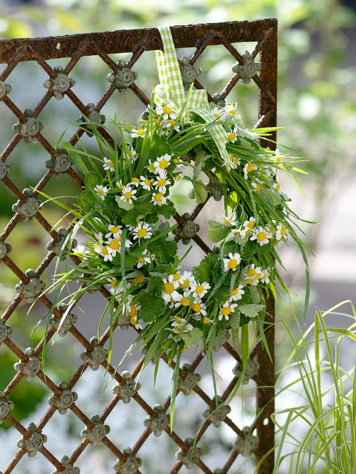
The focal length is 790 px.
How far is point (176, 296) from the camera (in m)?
0.866
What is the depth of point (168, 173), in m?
0.858
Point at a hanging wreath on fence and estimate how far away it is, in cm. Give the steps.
Location: (148, 215)
Opposite edges: (168, 27), (174, 391)
Span in the image = sqrt((174 - 168)**2 + (391 - 27)**2) = 364 px
Physical span ~ 40.6 cm
Distance = focal length * physical span / span in the image = 790 * 40.6 / 364 = 88.1 cm
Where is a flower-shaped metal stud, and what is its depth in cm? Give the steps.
Location: (30, 287)
Opposite edges: (25, 300), (35, 272)
Span in the image = sqrt((35 - 25)**2 + (300 - 272)**2) = 30 px
Physical span ~ 3.3 cm
Distance = focal length * physical span / span in the image = 790 * 3.3 / 30 = 86.9 cm
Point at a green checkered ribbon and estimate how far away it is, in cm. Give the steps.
Location: (178, 94)
Opposite edges: (158, 28), (227, 162)
Span in the image = sqrt((227 - 158)**2 + (162 - 28)**2) = 151 px
Physical span ~ 16.9 cm
Distance = focal length * physical span / span in the image = 790 * 16.9 / 151 = 88.4 cm
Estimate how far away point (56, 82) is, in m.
0.837
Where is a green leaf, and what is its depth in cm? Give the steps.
Location: (150, 306)
Opposite edges: (142, 291), (155, 317)
Span in the image = sqrt((155 - 142)**2 + (317 - 291)**2) = 29 px
Physical span ~ 3.2 cm
Distance = focal length * physical span / span in the image = 790 * 3.2 / 29 = 87.2 cm
